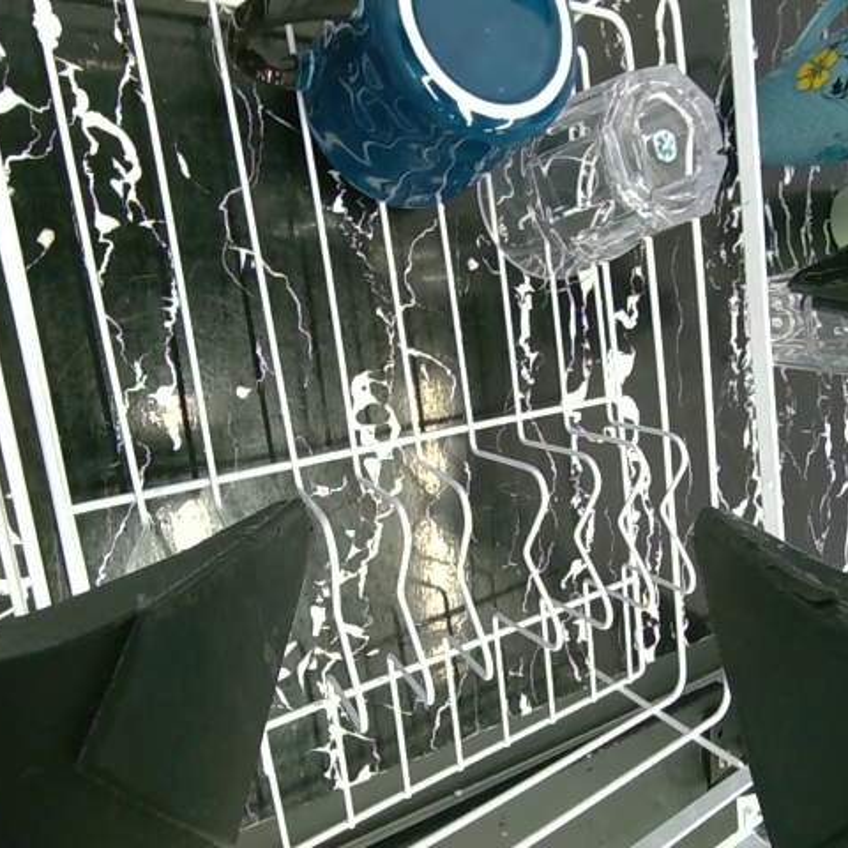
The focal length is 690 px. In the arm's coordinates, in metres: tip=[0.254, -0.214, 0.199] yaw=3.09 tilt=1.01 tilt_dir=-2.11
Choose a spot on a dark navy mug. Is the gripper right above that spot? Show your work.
Dark navy mug: pixel (423, 89)
Going straight down, the gripper lands at: (249, 463)
Offset right in the picture ≈ 0.026 m
Offset up in the picture ≈ 0.132 m
Picture right, in the arm's axes = (cos(yaw), sin(yaw)) = (cos(3.09), sin(3.09)) = (-0.999, 0.052)
Picture up, in the arm's axes = (-sin(yaw), cos(yaw)) = (-0.052, -0.999)
Move = offset right × picture right + offset up × picture up = 0.026 × (-0.999, 0.052) + 0.132 × (-0.052, -0.999) = (-0.033, -0.131) m
Target = tip + move = (0.254, -0.214) + (-0.033, -0.131) = (0.221, -0.345) m
Length of the move = √((-0.033)² + (-0.131)²) = 0.135 m
Lined up (within 0.02 m)? 0.135 ≥ 0.02, so no
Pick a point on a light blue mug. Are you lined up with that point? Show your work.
Light blue mug: pixel (847, 98)
Going straight down, the gripper lands at: (249, 463)
Offset right in the picture ≈ 0.316 m
Offset up in the picture ≈ 0.217 m
Picture right, in the arm's axes = (cos(yaw), sin(yaw)) = (cos(3.09), sin(3.09)) = (-0.999, 0.052)
Picture up, in the arm's axes = (-sin(yaw), cos(yaw)) = (-0.052, -0.999)
Move = offset right × picture right + offset up × picture up = 0.316 × (-0.999, 0.052) + 0.217 × (-0.052, -0.999) = (-0.327, -0.200) m
Target = tip + move = (0.254, -0.214) + (-0.327, -0.200) = (-0.073, -0.414) m
Length of the move = √((-0.327)² + (-0.200)²) = 0.383 m
Lined up (within 0.02 m)? 0.383 ≥ 0.02, so no
